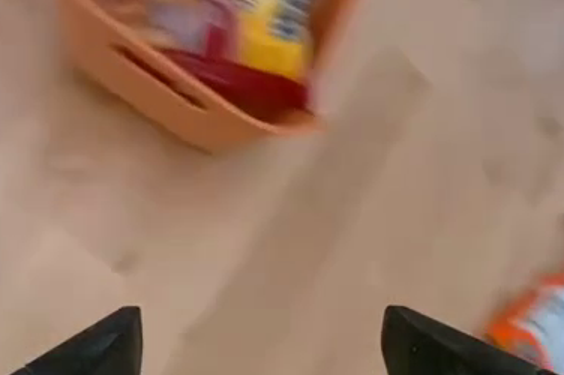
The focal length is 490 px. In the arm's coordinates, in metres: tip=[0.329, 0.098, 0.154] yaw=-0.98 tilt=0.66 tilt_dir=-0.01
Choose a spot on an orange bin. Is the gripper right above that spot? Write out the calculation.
Orange bin: pixel (186, 95)
Going straight down, the gripper lands at: (121, 334)
Offset right in the picture ≈ 0.012 m
Offset up in the picture ≈ 0.106 m
Picture right, in the arm's axes = (cos(yaw), sin(yaw)) = (cos(-0.98), sin(-0.98)) = (0.557, -0.830)
Picture up, in the arm's axes = (-sin(yaw), cos(yaw)) = (0.830, 0.557)
Move = offset right · picture right + offset up · picture up = 0.012 · (0.557, -0.830) + 0.106 · (0.830, 0.557) = (0.095, 0.049) m
Target = tip + move = (0.329, 0.098) + (0.095, 0.049) = (0.424, 0.147) m
Length of the move = √(0.095² + 0.049²) = 0.107 m
Lined up (within 0.02 m)? 0.107 ≥ 0.02, so no
